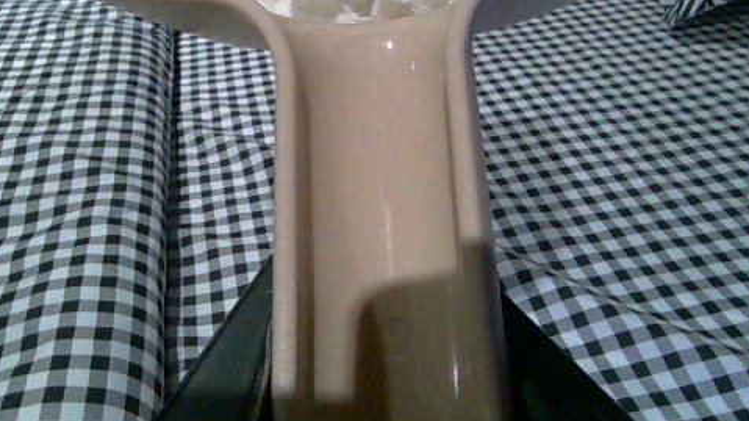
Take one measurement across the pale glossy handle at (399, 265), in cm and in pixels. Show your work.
Real span ≈ 2.7 cm
Opposite edges: (274, 271), (489, 261)
Apparent span = sqrt((489 - 274)^2 + (271 - 261)^2) = 215 px
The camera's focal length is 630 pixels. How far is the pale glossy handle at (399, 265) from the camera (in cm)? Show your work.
Distance from the camera = focal length * real span / apparent span = 630 * 2.7 / 215 = 7.9 cm
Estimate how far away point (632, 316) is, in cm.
43.4
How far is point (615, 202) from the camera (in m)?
0.531
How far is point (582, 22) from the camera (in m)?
0.805
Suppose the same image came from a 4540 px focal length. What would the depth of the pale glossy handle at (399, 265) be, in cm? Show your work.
Distance from the camera = focal length * real span / apparent span = 4540 * 2.7 / 215 = 57.0 cm
